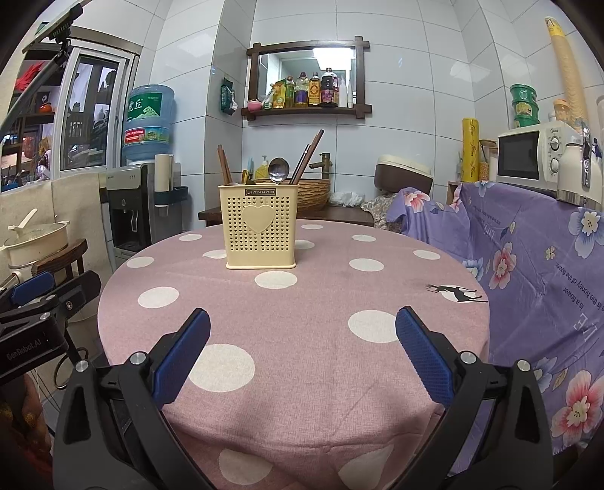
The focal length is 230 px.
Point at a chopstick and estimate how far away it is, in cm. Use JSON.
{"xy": [227, 177], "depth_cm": 42.4}
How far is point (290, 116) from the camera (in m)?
1.241
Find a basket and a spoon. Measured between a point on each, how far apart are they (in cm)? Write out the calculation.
Basket: pixel (259, 215), depth ~ 39.6 cm
Spoon: pixel (278, 167), depth ~ 43.5 cm
Difference across the image ~ 10.3 cm
Depth difference = 43.5 - 39.6 = 3.9 cm
Total distance = sqrt(difference across the image**2 + depth difference**2) = sqrt(10.3**2 + 3.9**2) = 11.0 cm
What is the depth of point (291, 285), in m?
0.368
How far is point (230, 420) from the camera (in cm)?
13.5
